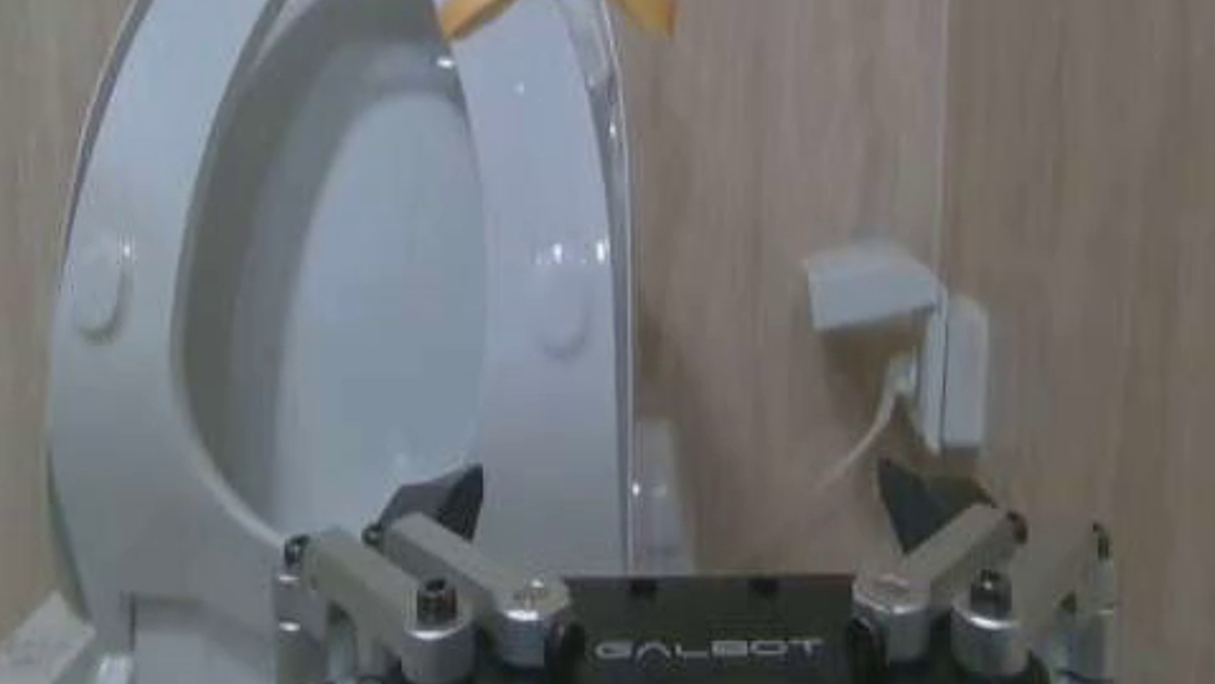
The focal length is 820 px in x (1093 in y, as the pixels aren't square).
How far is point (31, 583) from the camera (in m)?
0.92
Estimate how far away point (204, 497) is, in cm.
52.1
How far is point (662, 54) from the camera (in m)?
0.85
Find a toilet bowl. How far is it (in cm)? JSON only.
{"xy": [344, 286], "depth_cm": 59.0}
